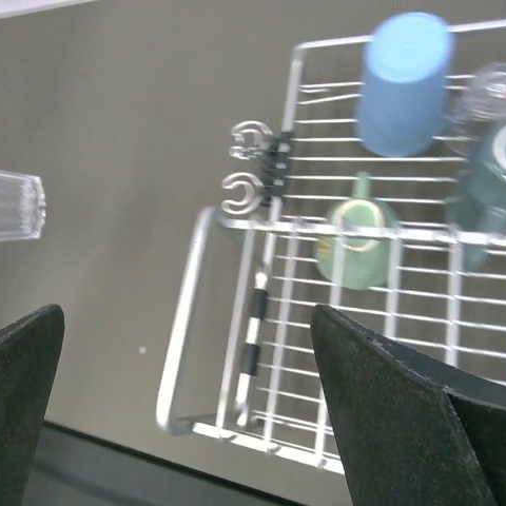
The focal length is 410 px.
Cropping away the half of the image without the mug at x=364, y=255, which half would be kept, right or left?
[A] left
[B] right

[B] right

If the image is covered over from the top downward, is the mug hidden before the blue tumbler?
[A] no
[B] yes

[A] no

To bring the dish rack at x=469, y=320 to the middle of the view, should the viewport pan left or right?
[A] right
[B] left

[A] right

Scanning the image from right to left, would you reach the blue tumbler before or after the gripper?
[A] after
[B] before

[B] before

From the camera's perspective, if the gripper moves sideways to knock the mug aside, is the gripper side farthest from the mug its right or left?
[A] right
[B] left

[B] left

